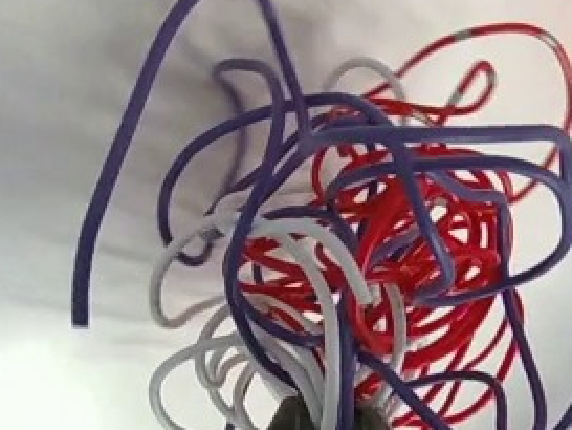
### I'd like to know which is nearer the camera: the point at column 556, row 382 or the point at column 552, row 303.
point at column 552, row 303

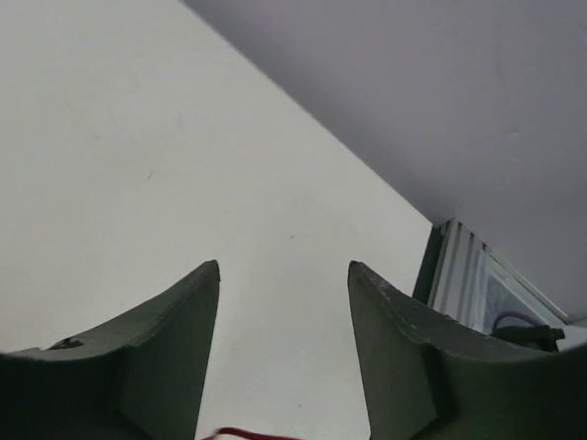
### I'd like to know which is nearer the camera: the point at column 532, row 233 or the point at column 210, row 154.
point at column 210, row 154

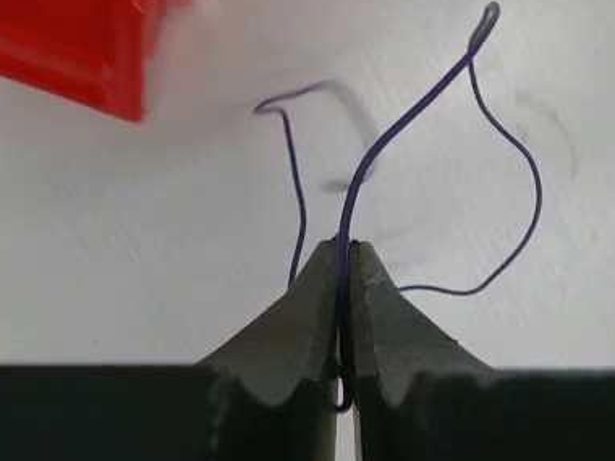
### I'd like to know which is nearer the camera: the point at column 55, row 203 or the point at column 151, row 29.
point at column 151, row 29

